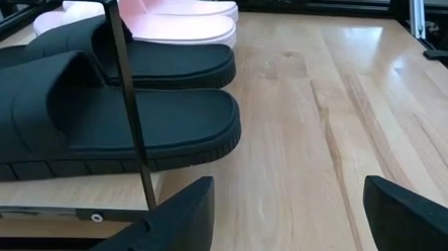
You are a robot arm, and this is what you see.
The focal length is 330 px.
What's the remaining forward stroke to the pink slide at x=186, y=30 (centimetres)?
32.1 cm
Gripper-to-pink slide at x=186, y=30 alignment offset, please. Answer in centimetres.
left by 10.1 cm; up by 3.4 cm
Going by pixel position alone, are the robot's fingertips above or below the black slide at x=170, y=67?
below
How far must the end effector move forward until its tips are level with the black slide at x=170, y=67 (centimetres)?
22.4 cm
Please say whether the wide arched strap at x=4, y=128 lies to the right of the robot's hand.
no
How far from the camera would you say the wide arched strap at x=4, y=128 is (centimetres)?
20.7 cm
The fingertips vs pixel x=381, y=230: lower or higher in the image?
higher
